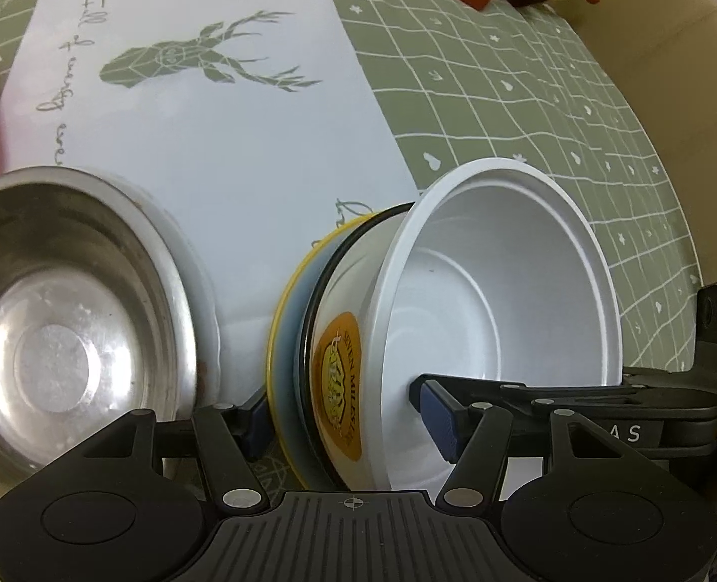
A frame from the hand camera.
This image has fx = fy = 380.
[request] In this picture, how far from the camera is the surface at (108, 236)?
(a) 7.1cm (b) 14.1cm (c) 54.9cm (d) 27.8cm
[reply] (b) 14.1cm
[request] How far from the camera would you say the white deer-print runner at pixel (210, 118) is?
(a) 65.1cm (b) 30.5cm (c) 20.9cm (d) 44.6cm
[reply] (c) 20.9cm
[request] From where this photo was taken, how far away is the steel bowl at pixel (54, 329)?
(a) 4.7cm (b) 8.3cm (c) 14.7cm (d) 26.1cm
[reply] (c) 14.7cm
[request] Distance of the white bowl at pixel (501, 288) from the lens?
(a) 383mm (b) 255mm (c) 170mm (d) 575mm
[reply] (c) 170mm
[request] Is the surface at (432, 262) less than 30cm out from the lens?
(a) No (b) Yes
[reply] (b) Yes
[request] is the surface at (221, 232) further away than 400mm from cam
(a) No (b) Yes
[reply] (a) No
